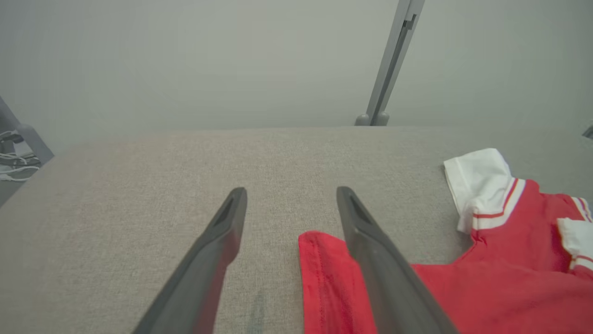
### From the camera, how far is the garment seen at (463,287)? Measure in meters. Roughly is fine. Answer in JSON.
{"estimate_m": 0.17}

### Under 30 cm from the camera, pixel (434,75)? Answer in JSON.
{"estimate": false}

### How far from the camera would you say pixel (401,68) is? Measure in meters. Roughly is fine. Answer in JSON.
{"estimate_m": 0.62}

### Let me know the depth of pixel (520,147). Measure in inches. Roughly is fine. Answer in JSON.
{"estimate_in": 15}

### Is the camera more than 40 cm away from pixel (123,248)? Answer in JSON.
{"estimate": false}

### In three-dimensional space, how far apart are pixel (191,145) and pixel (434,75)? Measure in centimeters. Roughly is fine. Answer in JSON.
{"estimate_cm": 69}

